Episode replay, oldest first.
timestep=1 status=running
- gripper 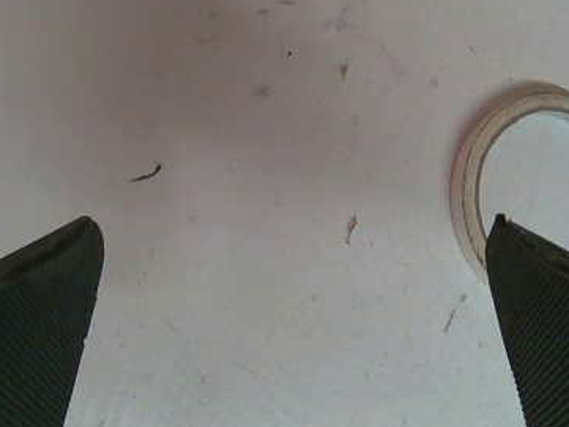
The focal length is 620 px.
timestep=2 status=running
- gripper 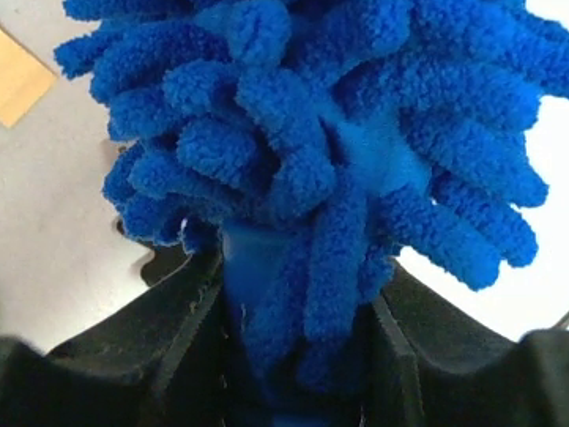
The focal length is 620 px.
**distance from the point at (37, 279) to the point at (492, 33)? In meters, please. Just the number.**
0.411

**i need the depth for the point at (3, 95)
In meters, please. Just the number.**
0.449

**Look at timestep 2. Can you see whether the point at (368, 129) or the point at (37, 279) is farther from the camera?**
point at (37, 279)

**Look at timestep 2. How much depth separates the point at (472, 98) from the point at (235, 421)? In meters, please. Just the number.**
0.023

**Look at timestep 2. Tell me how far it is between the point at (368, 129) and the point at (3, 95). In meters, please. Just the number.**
0.426

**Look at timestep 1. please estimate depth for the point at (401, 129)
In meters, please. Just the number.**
0.249

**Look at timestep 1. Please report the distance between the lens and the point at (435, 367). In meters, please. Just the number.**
0.251

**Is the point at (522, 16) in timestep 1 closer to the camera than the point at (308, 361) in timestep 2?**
No

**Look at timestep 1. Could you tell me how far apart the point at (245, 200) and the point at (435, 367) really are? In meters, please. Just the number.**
0.102

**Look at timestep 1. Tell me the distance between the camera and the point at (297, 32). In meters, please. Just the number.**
0.239

